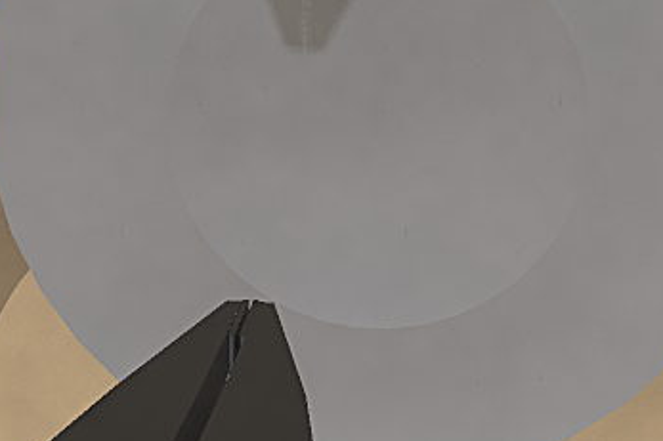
Prompt: How far does the arm still need to advance before the fingertips are even with the plate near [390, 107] in centimeters?
Response: 7.2

Prompt: Is point [501, 409] less than 6 cm from where the fingers end?
Response: no

Prompt: Which is nearer the fingertip pads, point [641, 6] or point [339, 390]?
Response: point [339, 390]

Prompt: Need the left-right offset of the plate wrt the fingertips. In centimeters, please.
Response: right 3.3

Prompt: How far above or below the gripper's pointing line is the plate in the wrist camera image in centimeters?
Response: up 3.6

